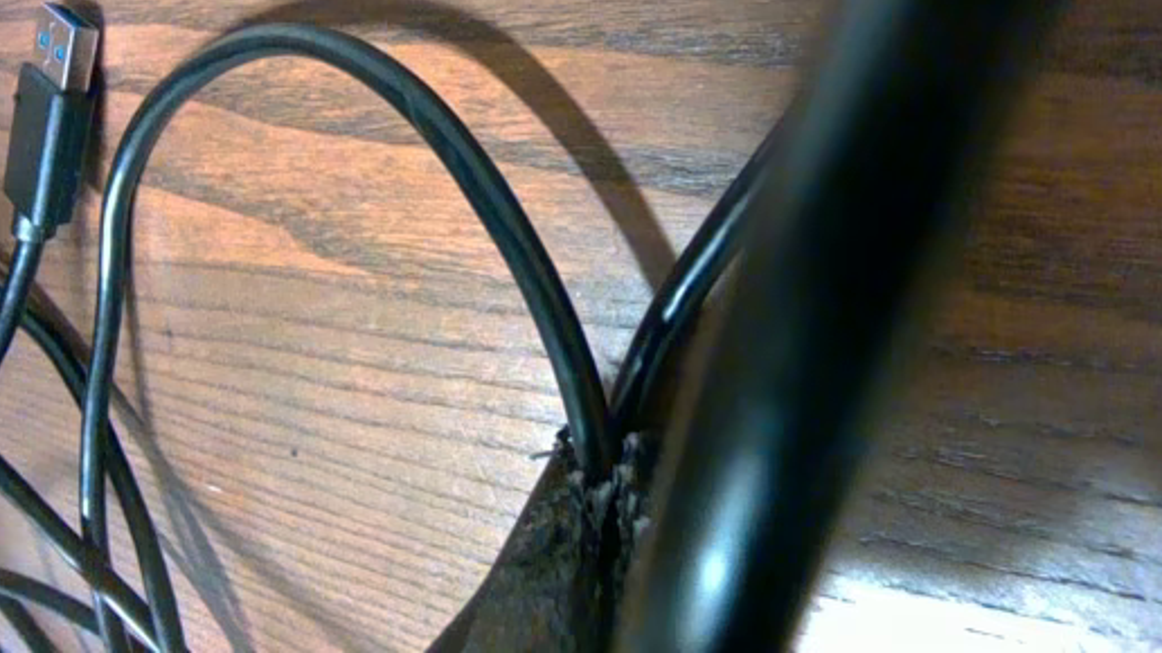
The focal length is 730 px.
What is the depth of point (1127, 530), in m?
0.07
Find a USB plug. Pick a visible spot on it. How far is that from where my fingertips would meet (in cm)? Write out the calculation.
Where the fingertips would meet: pixel (595, 513), depth ≈ 9.5 cm
USB plug: pixel (55, 100), depth ≈ 12.9 cm
Ahead = object depth - fingertip depth = 12.9 - 9.5 = 3.4 cm
Right of the fingertips ≈ -9.7 cm
Down from the fingertips ≈ -6.1 cm
Distance = √(ahead² + right² + down²) = √(3.4² + (-9.7)² + (-6.1)²) = 12.0 cm
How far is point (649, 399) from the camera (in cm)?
8.7
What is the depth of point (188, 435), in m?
0.15
